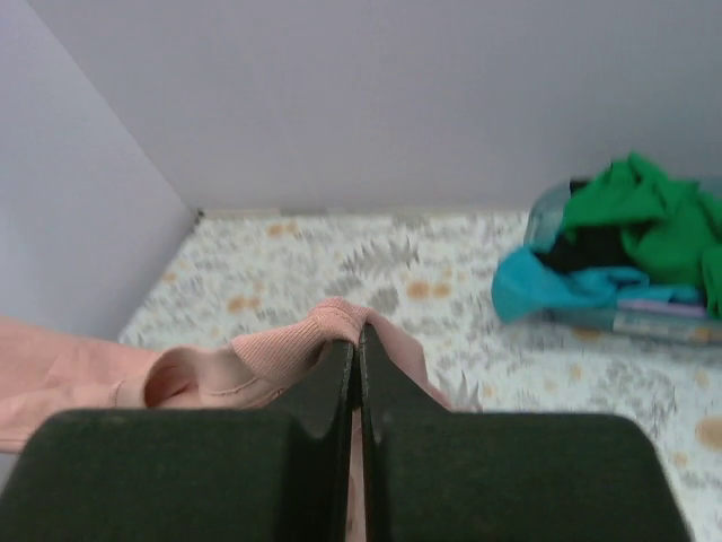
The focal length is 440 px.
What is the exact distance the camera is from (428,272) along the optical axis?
0.77m

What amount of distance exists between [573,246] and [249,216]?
2.376ft

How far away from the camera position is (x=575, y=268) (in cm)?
56.3

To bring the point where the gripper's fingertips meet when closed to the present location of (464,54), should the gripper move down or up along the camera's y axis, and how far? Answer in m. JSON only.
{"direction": "up", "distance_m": 0.339}

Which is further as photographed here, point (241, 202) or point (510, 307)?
point (241, 202)

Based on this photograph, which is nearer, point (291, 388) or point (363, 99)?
point (291, 388)

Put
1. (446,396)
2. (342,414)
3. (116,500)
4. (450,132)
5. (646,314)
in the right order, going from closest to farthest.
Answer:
1. (116,500)
2. (342,414)
3. (646,314)
4. (446,396)
5. (450,132)

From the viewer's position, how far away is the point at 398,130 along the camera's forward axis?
2.528 feet

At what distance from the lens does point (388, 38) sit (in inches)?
25.66

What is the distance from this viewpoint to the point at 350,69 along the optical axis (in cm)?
70.6

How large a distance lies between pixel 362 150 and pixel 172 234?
0.55 m

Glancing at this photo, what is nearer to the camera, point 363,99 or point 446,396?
point 446,396

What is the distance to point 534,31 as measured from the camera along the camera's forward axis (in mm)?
586

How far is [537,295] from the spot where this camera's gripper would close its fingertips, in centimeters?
46.6

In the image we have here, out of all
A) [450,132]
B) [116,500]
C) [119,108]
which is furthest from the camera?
[119,108]

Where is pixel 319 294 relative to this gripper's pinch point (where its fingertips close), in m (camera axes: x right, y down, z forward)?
(-0.075, 0.014, 0.665)

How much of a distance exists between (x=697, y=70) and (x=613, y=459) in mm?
733

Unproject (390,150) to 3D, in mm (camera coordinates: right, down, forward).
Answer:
(54, -228, 808)

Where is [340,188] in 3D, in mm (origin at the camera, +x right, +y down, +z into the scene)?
(-44, -183, 923)

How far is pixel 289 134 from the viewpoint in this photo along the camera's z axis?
0.85m

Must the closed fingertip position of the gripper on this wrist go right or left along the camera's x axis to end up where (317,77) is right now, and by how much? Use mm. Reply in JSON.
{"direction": "left", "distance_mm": 72}

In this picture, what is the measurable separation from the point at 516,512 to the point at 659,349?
0.66 m

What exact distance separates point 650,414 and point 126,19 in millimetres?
991

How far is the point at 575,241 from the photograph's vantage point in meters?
0.56

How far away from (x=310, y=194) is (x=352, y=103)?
0.26 meters

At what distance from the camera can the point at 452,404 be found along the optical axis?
605 millimetres

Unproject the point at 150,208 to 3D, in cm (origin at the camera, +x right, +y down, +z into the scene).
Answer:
(-49.3, -15.8, 103.0)
